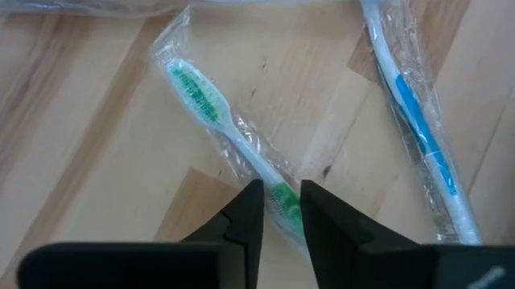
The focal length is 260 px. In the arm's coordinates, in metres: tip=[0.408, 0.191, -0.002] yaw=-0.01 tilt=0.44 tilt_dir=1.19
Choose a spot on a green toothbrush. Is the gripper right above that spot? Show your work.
Green toothbrush: at (201, 96)
Where the gripper would land: (279, 188)
Error right in the picture ≈ -0.034 m
Error up in the picture ≈ 0.039 m
Picture right, in the arm's axes = (cos(yaw), sin(yaw)) = (cos(-0.01), sin(-0.01)) = (1.000, -0.010)
Picture up, in the arm's axes = (-sin(yaw), cos(yaw)) = (0.010, 1.000)
Move = error right × picture right + error up × picture up = -0.034 × (1.000, -0.010) + 0.039 × (0.010, 1.000) = (-0.034, 0.039) m
Target = tip + move = (0.408, 0.191) + (-0.034, 0.039) = (0.374, 0.230) m
Distance to move = √((-0.034)² + 0.039²) = 0.052 m
Lined up (within 0.02 m)? 0.052 ≥ 0.02, so no
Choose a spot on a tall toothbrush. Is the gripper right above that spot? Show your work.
Tall toothbrush: at (408, 107)
Where the gripper would land: (279, 188)
Error right in the picture ≈ 0.060 m
Error up in the picture ≈ 0.037 m
Picture right, in the arm's axes = (cos(yaw), sin(yaw)) = (cos(-0.01), sin(-0.01)) = (1.000, -0.010)
Picture up, in the arm's axes = (-sin(yaw), cos(yaw)) = (0.010, 1.000)
Move = error right × picture right + error up × picture up = 0.060 × (1.000, -0.010) + 0.037 × (0.010, 1.000) = (0.060, 0.036) m
Target = tip + move = (0.408, 0.191) + (0.060, 0.036) = (0.468, 0.227) m
Distance to move = √(0.060² + 0.036²) = 0.070 m
Lined up (within 0.02 m)? 0.070 ≥ 0.02, so no
